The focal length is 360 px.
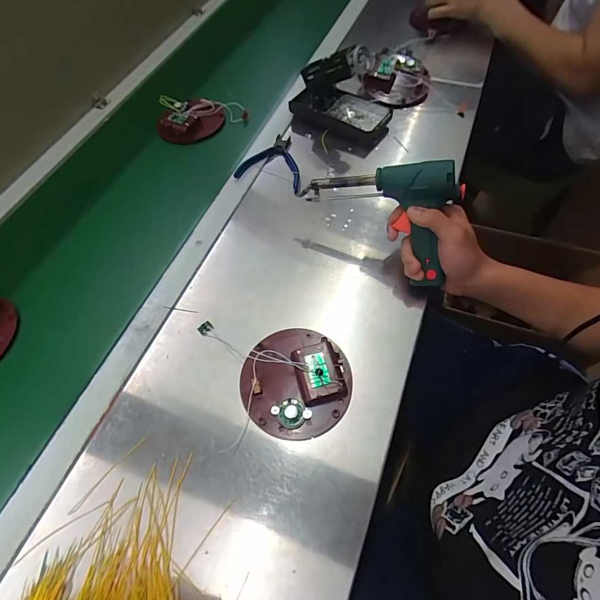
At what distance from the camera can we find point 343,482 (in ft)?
1.177

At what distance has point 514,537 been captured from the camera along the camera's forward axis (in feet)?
0.995

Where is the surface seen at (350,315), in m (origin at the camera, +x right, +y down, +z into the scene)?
(0.062, 0.019, 0.446)

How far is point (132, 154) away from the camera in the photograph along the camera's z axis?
68.1 cm

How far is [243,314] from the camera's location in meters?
0.459

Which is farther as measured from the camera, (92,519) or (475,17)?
(475,17)

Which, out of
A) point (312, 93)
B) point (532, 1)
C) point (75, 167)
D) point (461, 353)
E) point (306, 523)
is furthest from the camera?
point (532, 1)

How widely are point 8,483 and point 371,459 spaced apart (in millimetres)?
1029

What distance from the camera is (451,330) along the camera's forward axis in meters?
0.599

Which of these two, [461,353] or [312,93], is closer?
[461,353]

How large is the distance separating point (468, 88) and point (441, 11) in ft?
0.583

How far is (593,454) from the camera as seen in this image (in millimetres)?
295

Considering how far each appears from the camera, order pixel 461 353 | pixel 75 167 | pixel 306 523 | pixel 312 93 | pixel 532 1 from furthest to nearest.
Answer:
pixel 532 1
pixel 75 167
pixel 312 93
pixel 461 353
pixel 306 523

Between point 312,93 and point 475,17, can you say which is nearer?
point 312,93

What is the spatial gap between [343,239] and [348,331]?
0.590 feet

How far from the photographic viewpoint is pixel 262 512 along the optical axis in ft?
1.141

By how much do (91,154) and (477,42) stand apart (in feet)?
2.538

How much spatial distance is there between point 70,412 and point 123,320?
1.874 feet

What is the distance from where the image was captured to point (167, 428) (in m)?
0.392

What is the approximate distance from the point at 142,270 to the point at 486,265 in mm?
760

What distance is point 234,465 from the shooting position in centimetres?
36.9

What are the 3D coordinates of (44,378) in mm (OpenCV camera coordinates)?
(-648, 199, 920)

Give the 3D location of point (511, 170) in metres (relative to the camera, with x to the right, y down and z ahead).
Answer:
(0.534, -0.326, 0.915)
